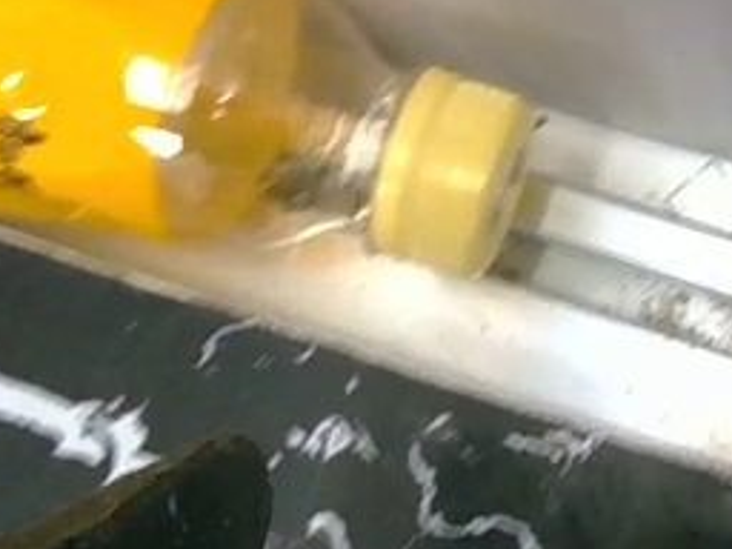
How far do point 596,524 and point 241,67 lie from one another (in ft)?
0.283

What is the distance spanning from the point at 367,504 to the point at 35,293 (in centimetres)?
6.7

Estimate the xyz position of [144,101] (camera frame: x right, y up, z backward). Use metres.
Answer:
(-0.030, 0.024, -0.190)

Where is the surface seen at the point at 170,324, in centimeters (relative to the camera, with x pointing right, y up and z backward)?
(-3.0, -0.8, -21.4)

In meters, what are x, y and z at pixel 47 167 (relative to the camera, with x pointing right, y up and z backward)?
(-0.044, 0.015, -0.196)

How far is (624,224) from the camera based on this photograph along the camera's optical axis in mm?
194

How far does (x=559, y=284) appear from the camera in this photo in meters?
0.198

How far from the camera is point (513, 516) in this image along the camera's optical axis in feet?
0.625

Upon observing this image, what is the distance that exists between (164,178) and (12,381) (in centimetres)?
5.1

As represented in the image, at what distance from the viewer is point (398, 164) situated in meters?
0.196

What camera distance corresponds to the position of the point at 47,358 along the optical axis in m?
0.220

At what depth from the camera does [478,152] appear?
0.189 meters

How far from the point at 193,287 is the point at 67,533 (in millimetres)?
102

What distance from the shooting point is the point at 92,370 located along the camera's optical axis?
217 mm

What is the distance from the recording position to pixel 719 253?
0.189m

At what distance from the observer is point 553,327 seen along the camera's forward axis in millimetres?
195

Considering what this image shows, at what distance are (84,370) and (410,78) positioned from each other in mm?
71

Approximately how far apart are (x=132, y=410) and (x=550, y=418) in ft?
0.225

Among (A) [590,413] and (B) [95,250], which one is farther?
(B) [95,250]
